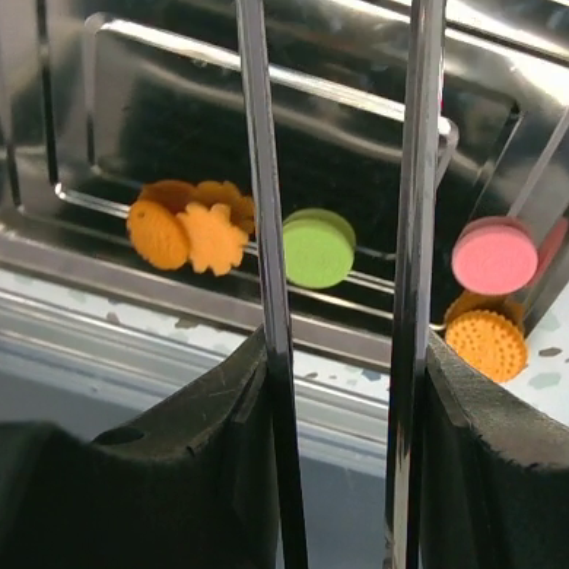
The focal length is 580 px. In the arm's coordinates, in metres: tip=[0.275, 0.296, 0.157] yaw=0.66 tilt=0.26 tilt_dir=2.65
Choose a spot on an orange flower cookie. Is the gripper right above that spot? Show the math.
Orange flower cookie: pixel (216, 242)
Going straight down, the gripper lands at: (383, 110)
Offset right in the picture ≈ -0.087 m
Offset up in the picture ≈ -0.074 m
Picture right, in the arm's axes = (cos(yaw), sin(yaw)) = (cos(0.66), sin(0.66)) = (0.790, 0.613)
Picture up, in the arm's axes = (-sin(yaw), cos(yaw)) = (-0.613, 0.790)
Move = offset right * picture right + offset up * picture up = -0.087 * (0.790, 0.613) + (-0.074) * (-0.613, 0.790) = (-0.023, -0.112) m
New position = tip + move = (0.275, 0.296) + (-0.023, -0.112) = (0.252, 0.184) m
Length of the move = sqrt((-0.023)^2 + (-0.112)^2) = 0.114 m
Lined up (within 0.02 m)? 0.114 >= 0.02, so no
